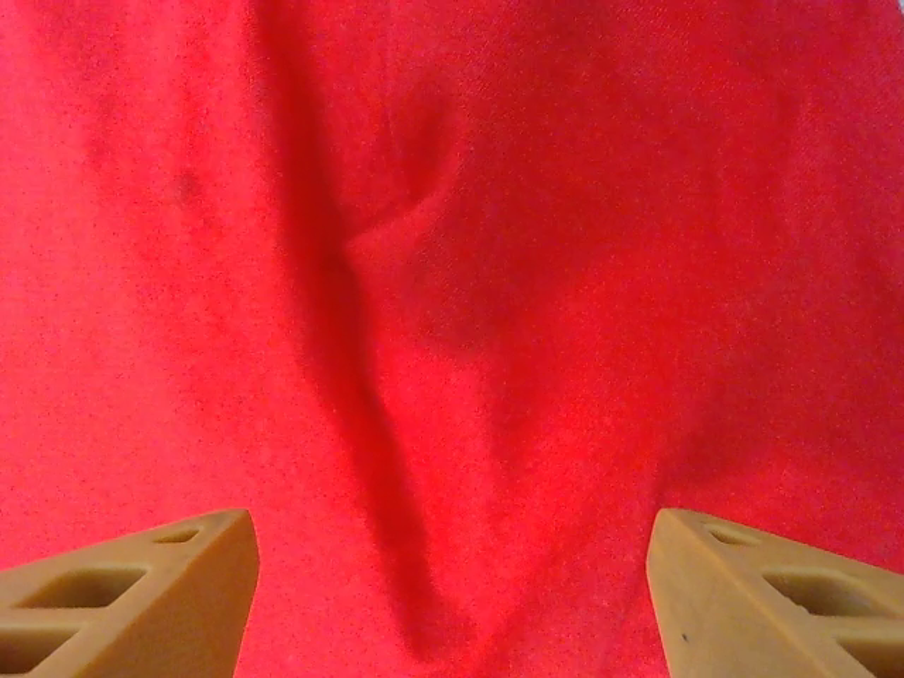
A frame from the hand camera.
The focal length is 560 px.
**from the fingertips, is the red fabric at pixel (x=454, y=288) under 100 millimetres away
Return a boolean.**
True

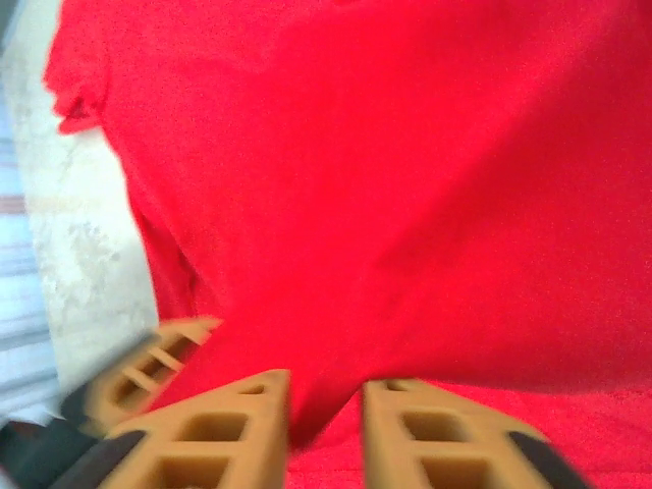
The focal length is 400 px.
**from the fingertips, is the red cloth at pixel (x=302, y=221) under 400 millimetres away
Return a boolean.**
True

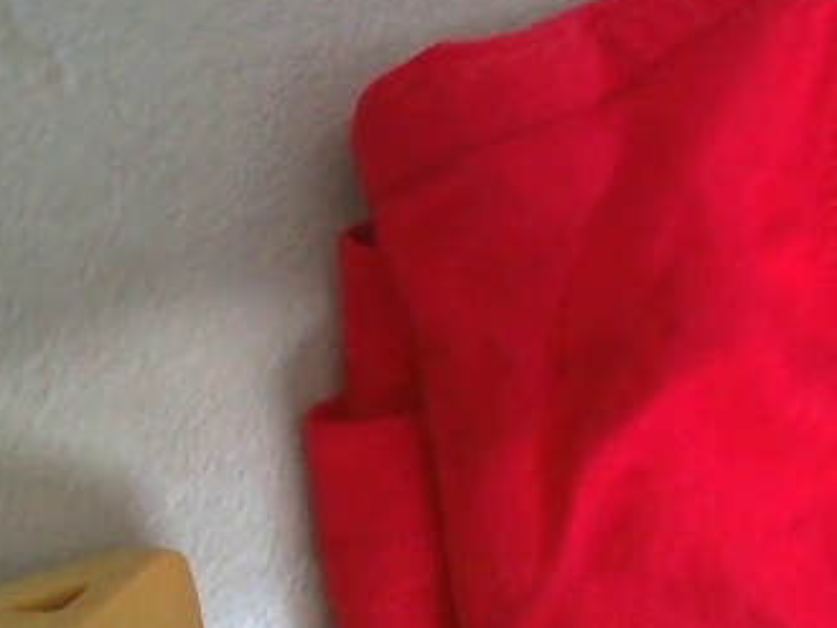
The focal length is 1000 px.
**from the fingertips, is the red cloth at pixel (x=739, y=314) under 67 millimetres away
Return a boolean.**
True

